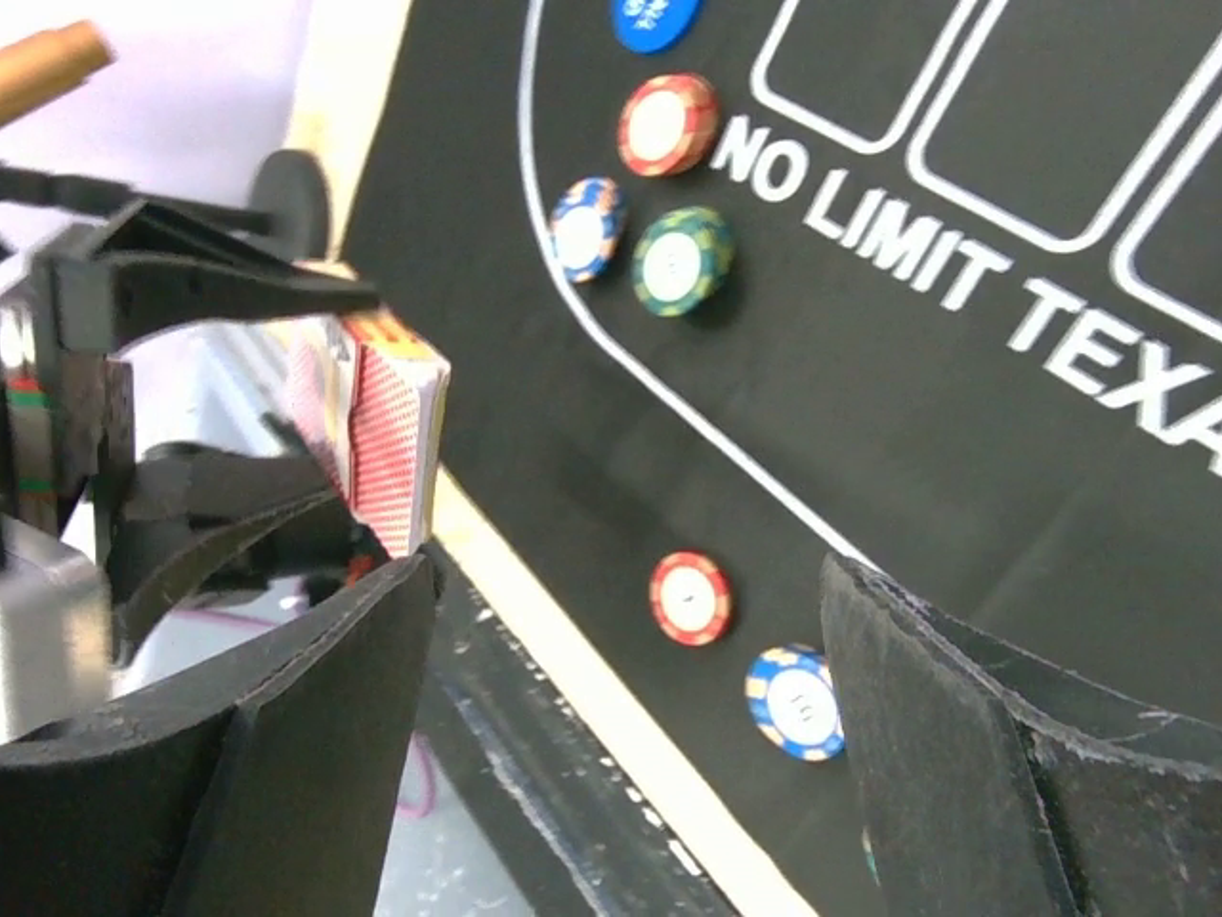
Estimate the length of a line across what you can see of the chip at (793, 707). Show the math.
Physical span: about 4.3 cm
Edges: (779, 648), (807, 761)
Span in pixels = sqrt((807 - 779)^2 + (761 - 648)^2) = 116 px
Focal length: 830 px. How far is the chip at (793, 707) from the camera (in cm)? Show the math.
Depth = focal length * physical span / span in pixels = 830 * 4.3 / 116 = 30.8 cm
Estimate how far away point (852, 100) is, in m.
0.303
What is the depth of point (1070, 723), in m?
0.076
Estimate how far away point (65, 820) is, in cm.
5.2
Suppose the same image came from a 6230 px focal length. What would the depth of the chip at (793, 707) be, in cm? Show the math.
Depth = focal length * physical span / span in pixels = 6230 * 4.3 / 116 = 230.9 cm
